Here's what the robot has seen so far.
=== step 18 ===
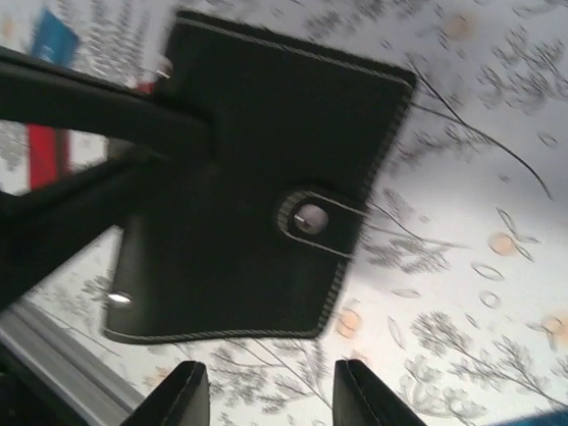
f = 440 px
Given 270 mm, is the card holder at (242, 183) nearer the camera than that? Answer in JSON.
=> {"result": true}
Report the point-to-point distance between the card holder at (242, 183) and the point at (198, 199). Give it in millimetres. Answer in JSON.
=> {"result_mm": 14}
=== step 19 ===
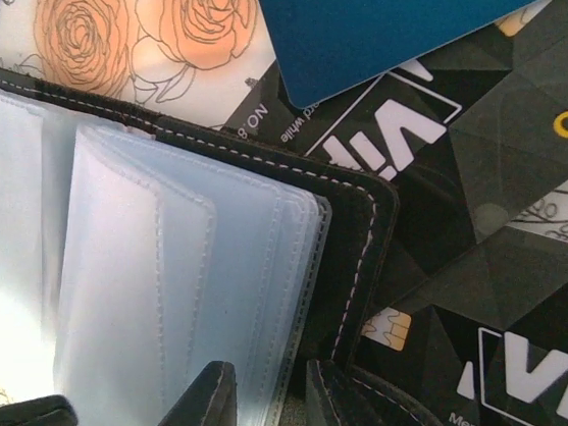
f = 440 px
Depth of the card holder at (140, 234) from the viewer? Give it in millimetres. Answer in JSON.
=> {"result_mm": 102}
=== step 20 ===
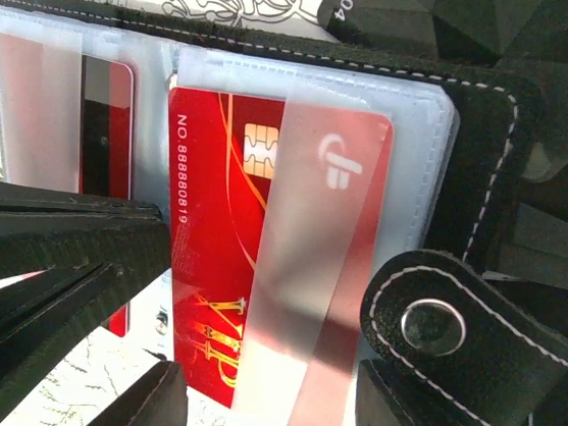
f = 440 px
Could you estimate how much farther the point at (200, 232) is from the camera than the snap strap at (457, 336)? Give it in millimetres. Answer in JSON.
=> {"result_mm": 36}
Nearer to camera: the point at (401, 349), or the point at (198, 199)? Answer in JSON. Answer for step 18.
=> {"result": "point at (198, 199)"}
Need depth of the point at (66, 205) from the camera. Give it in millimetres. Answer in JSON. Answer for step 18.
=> {"result_mm": 115}
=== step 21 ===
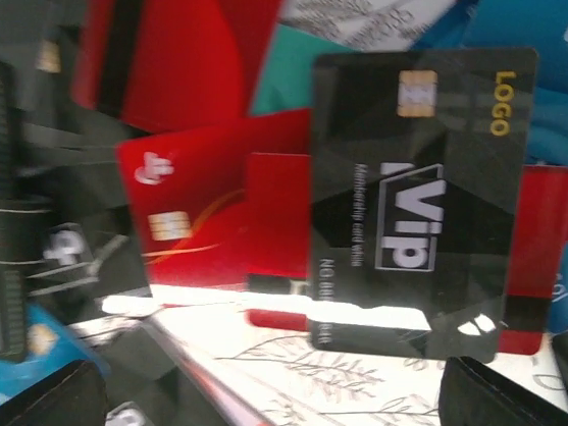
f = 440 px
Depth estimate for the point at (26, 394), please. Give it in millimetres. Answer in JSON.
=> {"result_mm": 72}
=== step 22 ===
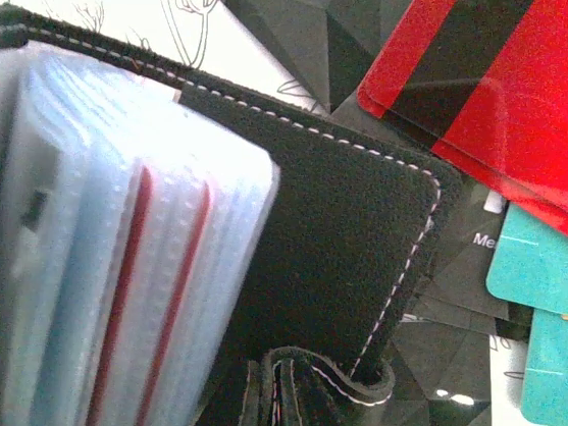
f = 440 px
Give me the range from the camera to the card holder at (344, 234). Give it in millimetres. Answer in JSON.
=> {"result_mm": 84}
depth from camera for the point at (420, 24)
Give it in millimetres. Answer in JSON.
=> {"result_mm": 81}
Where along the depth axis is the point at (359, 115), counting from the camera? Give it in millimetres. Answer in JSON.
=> {"result_mm": 87}
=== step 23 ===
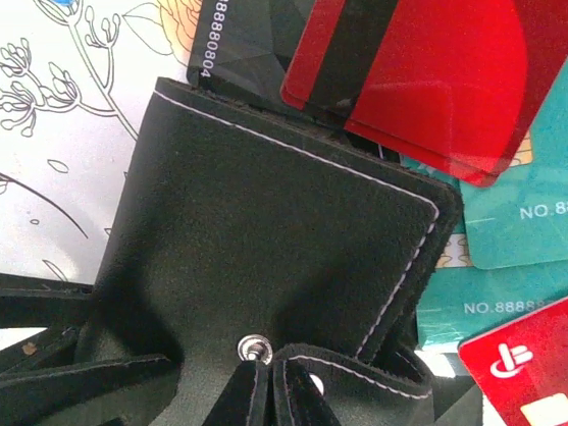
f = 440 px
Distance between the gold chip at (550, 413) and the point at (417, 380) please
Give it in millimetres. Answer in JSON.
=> {"result_mm": 40}
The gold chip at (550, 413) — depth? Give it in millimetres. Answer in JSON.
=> {"result_mm": 112}
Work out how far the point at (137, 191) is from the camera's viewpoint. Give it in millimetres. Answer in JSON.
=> {"result_mm": 100}
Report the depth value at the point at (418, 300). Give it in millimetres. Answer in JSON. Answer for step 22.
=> {"result_mm": 90}
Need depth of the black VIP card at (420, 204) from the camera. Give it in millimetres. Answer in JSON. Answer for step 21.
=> {"result_mm": 119}
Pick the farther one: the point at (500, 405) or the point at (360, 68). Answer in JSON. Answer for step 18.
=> {"result": "point at (500, 405)"}
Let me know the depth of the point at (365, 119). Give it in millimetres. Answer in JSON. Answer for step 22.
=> {"result_mm": 86}
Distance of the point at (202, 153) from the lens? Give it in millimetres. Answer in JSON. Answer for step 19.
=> {"result_mm": 100}
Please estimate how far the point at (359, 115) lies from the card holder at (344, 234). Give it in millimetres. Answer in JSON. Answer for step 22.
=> {"result_mm": 24}
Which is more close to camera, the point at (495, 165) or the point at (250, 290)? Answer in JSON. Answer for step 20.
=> {"result": "point at (495, 165)"}
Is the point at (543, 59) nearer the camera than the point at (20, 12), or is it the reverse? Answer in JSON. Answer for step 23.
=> {"result": "point at (543, 59)"}
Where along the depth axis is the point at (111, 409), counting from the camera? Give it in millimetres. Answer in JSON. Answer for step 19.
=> {"result_mm": 118}
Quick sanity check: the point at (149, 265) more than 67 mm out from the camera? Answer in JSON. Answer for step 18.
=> {"result": true}
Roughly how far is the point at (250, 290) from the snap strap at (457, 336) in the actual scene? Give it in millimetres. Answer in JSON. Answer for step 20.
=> {"result_mm": 49}
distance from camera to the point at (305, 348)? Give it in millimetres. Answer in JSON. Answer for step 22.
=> {"result_mm": 93}
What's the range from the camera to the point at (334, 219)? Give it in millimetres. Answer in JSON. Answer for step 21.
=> {"result_mm": 124}
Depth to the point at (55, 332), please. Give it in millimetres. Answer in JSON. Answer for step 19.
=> {"result_mm": 132}
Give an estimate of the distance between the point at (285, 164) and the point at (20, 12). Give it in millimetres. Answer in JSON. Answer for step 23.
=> {"result_mm": 88}
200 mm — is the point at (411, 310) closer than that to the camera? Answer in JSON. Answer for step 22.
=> {"result": true}
